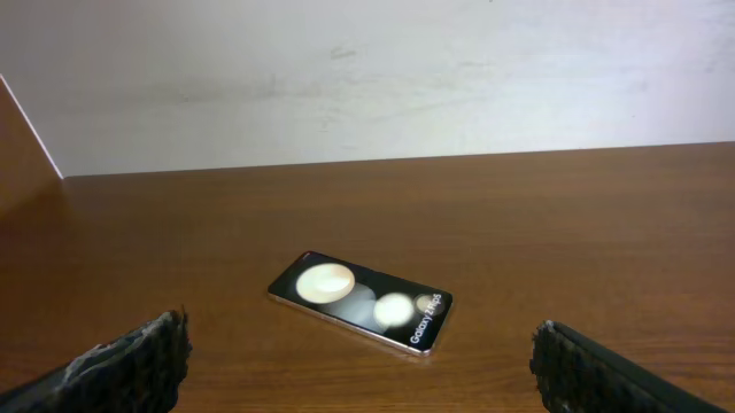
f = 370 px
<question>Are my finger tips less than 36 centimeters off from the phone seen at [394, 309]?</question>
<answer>yes</answer>
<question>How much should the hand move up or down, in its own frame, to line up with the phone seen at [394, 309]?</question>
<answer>15.1 centimeters down</answer>
